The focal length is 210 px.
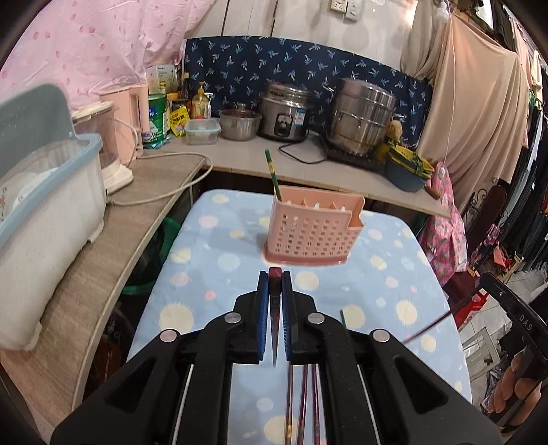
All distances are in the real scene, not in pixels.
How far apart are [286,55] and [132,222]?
1.049 metres

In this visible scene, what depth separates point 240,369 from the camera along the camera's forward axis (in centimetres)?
25.5

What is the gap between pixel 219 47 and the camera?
0.815 meters

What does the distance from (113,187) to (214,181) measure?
38.4 centimetres

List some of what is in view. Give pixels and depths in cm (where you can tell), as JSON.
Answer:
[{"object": "pink perforated utensil basket", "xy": [313, 233], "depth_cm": 38.6}, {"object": "green chopstick", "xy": [273, 175]}]

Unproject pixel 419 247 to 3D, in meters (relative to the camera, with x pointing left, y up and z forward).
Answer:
(-0.456, -0.081, 0.545)

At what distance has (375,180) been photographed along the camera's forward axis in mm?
796

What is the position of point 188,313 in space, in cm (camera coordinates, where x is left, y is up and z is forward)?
(14.5, -15.4, 31.1)

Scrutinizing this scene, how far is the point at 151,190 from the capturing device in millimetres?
447

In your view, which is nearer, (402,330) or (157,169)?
(402,330)

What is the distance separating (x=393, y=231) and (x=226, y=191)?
1.728 feet

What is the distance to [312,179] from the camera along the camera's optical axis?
67.6 centimetres

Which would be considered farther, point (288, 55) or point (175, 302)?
point (288, 55)

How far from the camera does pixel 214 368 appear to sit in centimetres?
5.2

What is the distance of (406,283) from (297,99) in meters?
0.792

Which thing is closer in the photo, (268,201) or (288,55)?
(268,201)

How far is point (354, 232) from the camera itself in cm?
40.1

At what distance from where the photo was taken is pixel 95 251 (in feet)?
0.924
